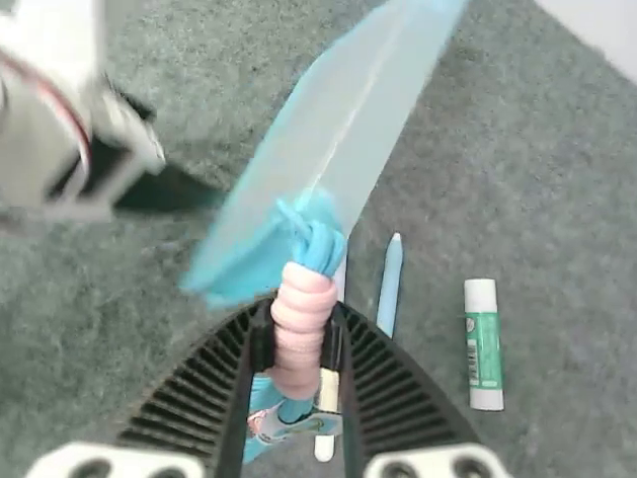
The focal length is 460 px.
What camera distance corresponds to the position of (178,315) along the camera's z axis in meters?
0.277

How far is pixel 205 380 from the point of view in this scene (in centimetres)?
9.5

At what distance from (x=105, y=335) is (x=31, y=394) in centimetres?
4.8

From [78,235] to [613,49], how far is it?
428mm

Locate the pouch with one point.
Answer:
[335, 147]

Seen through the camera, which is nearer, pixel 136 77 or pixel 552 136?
pixel 136 77

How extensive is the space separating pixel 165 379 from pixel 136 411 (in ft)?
0.033

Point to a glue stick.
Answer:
(483,344)

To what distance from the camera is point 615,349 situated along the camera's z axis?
31.6 centimetres

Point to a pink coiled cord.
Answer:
(302, 300)

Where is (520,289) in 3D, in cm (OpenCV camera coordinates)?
(14.1, 3.5, 31.7)

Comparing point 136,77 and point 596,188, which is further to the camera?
point 596,188

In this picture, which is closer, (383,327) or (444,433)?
(444,433)

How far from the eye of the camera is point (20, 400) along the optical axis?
0.831ft

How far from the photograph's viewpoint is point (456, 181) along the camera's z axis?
331 mm

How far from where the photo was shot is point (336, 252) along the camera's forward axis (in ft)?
0.430

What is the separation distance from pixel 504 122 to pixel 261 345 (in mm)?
308

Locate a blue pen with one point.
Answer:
(389,285)

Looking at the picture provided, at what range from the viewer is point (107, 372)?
0.263 m

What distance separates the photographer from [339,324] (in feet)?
0.388

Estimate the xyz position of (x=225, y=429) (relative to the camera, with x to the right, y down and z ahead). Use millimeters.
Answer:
(-17, 35, 85)

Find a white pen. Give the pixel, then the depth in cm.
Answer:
(323, 444), 26.5 cm
